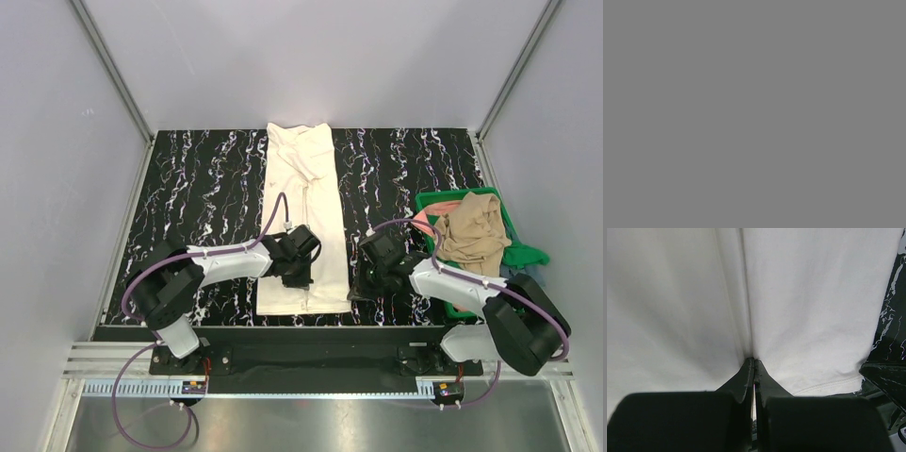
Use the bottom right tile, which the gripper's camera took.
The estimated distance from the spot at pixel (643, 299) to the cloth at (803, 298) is 0.101 m.
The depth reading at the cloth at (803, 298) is 0.129 m.
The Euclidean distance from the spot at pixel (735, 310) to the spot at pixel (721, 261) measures 0.032 m.
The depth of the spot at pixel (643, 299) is 0.103 m.
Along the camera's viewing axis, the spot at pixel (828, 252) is 0.116 m out.
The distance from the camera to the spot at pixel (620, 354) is 0.116 m.
